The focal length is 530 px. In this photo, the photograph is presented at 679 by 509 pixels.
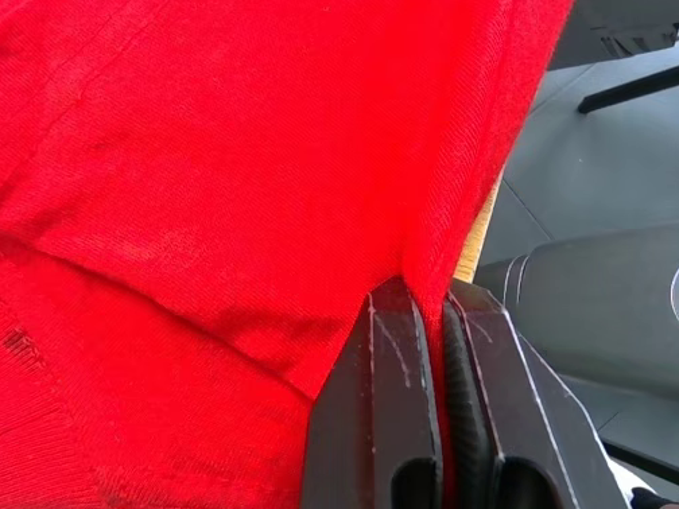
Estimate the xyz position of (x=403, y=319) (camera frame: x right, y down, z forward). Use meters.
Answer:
(0.009, 0.009, 0.074)

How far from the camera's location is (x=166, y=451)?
3.62 inches

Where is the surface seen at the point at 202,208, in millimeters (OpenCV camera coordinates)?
(-27, -9, 107)

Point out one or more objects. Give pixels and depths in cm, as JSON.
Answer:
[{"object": "dark grey floor", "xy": [632, 155], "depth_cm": 87.8}]

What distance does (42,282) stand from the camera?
0.342ft

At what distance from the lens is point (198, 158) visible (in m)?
0.111

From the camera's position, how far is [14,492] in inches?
3.65

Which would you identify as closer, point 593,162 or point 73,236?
point 73,236

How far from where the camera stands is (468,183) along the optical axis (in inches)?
3.19

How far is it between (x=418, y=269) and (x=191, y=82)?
0.224 feet

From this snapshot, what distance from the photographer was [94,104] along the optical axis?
0.367 feet

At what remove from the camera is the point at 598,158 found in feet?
2.867

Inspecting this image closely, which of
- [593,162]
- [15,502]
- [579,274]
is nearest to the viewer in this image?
[15,502]

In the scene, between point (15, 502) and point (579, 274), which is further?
point (579, 274)

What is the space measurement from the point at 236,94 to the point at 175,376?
0.195ft

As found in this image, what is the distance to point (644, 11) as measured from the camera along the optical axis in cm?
29.8

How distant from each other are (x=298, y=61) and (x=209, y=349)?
64mm

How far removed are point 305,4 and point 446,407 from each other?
9.3cm
